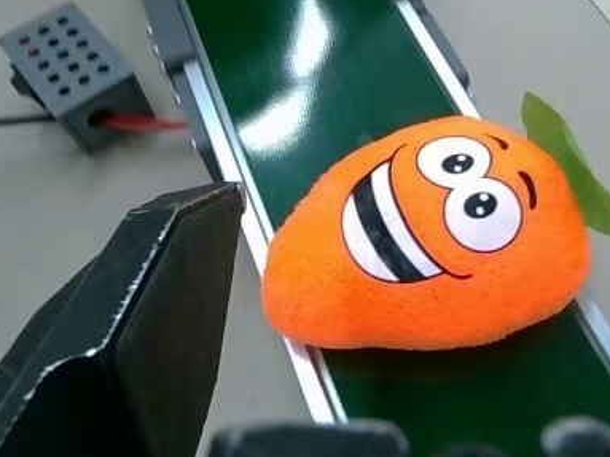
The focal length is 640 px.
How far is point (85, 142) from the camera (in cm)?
29.3
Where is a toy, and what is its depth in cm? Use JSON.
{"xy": [432, 255], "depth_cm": 17.1}
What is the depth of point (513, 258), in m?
0.17
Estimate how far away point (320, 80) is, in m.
0.25
